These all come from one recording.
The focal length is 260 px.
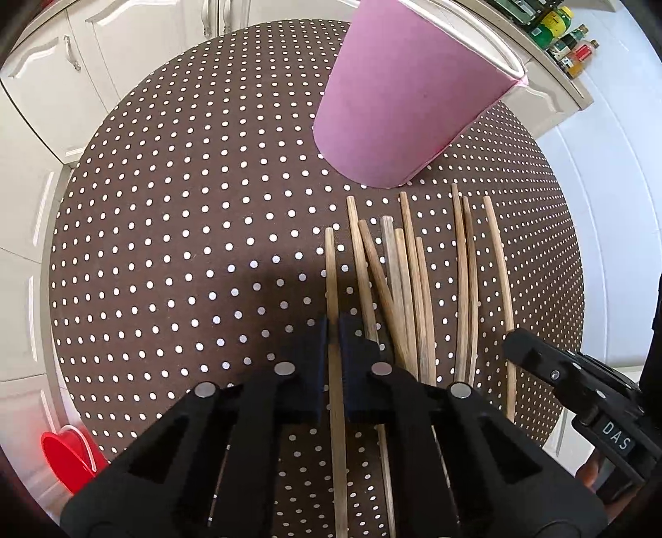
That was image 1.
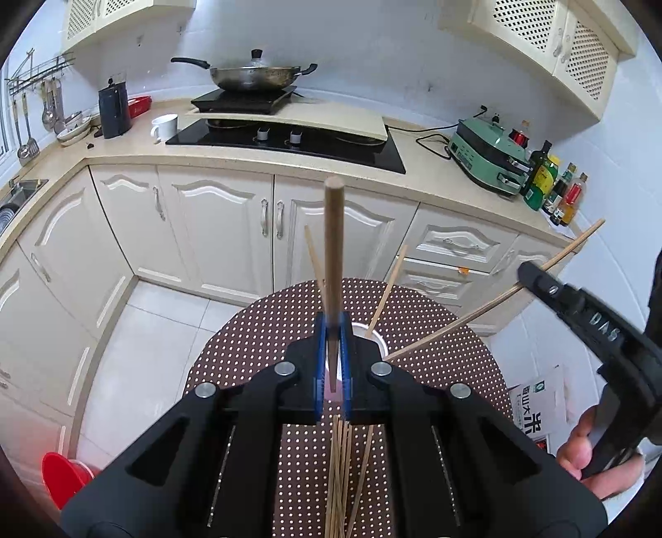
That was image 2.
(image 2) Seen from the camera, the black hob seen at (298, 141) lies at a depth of 66.3 cm.
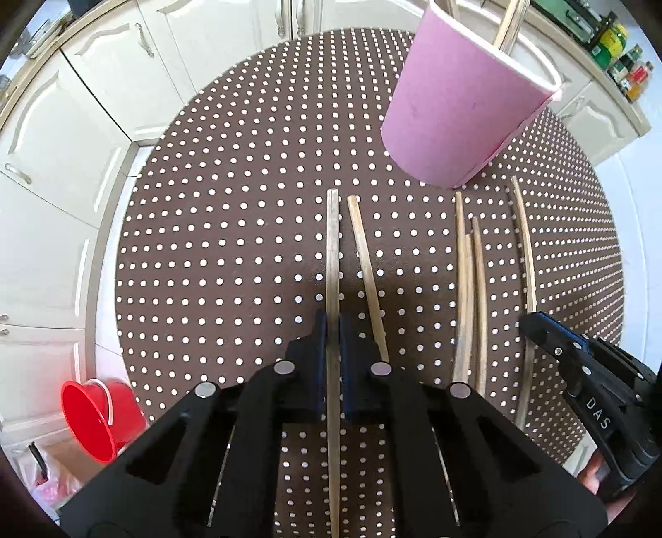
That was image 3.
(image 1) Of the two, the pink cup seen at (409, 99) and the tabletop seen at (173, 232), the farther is the tabletop.
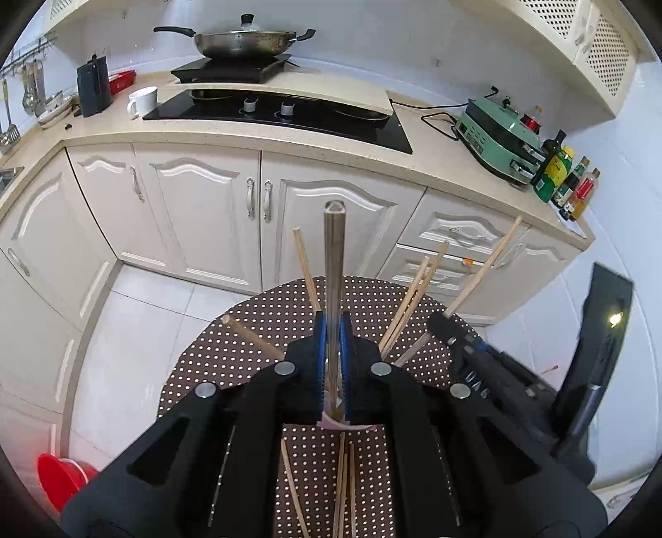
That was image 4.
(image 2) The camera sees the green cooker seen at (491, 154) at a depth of 65.7 cm.
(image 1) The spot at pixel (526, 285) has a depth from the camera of 17.0 cm.
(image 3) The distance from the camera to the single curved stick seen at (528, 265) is 14.5 cm.
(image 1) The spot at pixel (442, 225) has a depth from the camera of 15.4 cm.
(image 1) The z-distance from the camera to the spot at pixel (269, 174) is 13.1 cm.
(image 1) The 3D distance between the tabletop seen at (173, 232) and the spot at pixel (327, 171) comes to 9.0 cm.
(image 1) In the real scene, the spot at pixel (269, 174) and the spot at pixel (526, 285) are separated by 21.5 cm, point to point.
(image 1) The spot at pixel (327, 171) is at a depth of 14.1 cm.
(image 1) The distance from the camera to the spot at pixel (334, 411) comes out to 10.8 cm.
